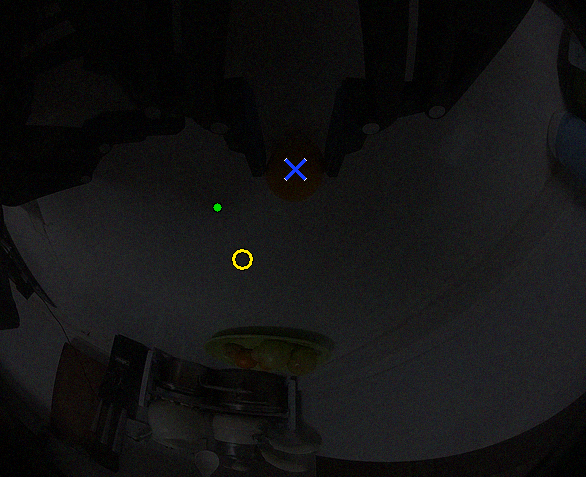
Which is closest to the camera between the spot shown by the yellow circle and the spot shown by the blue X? the spot shown by the blue X
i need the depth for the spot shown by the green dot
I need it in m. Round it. 0.16m
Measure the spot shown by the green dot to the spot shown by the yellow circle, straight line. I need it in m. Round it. 0.06m
